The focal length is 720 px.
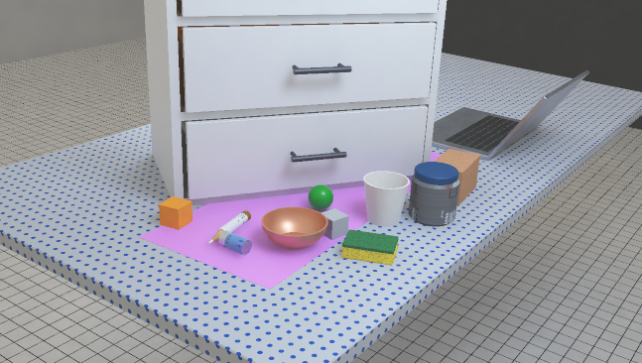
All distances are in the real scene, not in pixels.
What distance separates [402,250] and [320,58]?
0.378 m

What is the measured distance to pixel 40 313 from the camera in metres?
2.125

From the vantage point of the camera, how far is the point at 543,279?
7.881 ft

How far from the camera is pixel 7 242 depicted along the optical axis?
48.37 inches

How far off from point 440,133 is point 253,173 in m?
0.583

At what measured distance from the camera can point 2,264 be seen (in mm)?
2374

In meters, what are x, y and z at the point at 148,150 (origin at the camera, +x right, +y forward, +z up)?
(-0.375, 1.599, 0.068)

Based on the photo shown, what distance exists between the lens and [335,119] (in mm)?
1368

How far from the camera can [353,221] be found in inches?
51.64

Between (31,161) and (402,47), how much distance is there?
0.790 m

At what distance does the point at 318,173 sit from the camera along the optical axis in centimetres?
139.9

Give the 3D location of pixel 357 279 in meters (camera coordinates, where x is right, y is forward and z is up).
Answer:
(0.057, 1.127, -0.152)

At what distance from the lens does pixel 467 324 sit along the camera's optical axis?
7.022 ft

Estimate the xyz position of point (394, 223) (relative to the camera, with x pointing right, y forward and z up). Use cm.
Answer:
(13.2, 130.1, -7.6)

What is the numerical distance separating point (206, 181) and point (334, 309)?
0.406m

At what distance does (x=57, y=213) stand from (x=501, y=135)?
102.8cm

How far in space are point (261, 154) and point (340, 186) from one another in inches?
7.47

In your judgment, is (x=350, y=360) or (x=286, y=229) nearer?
(x=350, y=360)

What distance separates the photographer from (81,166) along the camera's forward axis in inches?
59.14
